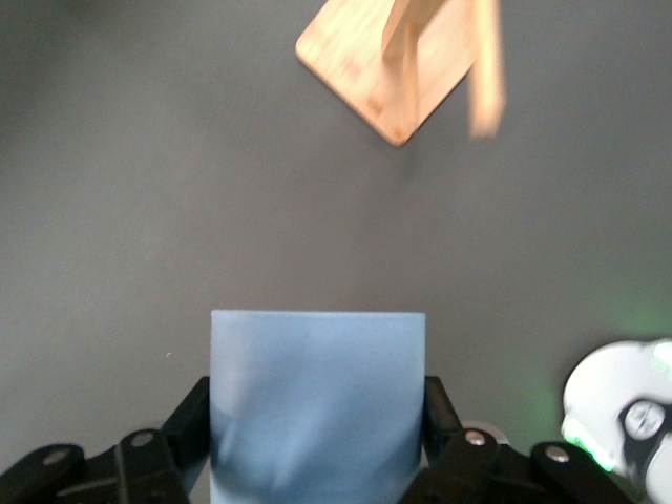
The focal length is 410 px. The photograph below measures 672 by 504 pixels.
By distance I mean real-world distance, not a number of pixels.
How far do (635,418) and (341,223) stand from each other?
39.8 cm

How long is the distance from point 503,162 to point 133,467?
1.601ft

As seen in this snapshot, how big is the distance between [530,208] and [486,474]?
46.7 cm

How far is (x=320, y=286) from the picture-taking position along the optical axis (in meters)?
0.53

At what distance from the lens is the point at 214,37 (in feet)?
1.48

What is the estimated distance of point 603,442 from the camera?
1.591 ft

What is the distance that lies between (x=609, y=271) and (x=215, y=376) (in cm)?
55.7

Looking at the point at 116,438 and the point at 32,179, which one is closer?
the point at 32,179

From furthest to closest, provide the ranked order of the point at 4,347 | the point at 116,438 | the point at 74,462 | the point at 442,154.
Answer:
the point at 116,438, the point at 4,347, the point at 442,154, the point at 74,462

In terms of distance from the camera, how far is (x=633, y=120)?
0.47 m

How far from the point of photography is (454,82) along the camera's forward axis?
1.508ft

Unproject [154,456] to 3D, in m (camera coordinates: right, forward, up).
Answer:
(-0.048, 0.105, -0.053)

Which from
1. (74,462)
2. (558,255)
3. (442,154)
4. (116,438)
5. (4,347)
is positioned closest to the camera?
(74,462)

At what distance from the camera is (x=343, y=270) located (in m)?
0.53

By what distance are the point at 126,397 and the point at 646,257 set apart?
731 millimetres

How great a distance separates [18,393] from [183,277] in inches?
12.27

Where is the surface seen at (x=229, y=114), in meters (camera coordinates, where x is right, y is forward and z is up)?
(-0.128, 0.474, 0.162)

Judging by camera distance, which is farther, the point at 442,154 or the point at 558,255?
the point at 558,255

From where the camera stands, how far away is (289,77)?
1.516 feet

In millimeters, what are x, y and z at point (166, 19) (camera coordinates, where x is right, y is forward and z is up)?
(-191, 446, 260)

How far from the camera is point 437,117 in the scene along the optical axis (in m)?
0.47

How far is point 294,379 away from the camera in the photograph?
11.6 centimetres
